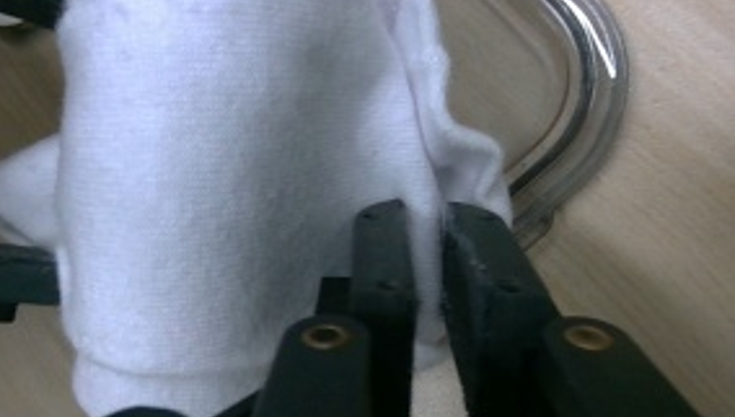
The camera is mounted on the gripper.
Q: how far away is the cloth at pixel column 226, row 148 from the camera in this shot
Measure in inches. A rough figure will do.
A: 3in
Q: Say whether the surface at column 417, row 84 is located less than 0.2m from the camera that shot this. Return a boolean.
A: true
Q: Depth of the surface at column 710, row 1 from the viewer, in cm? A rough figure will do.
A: 12cm
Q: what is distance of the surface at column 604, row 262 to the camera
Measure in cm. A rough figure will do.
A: 12cm
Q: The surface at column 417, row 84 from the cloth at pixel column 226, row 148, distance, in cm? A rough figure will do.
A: 4cm
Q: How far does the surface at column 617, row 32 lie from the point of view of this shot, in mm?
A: 120mm
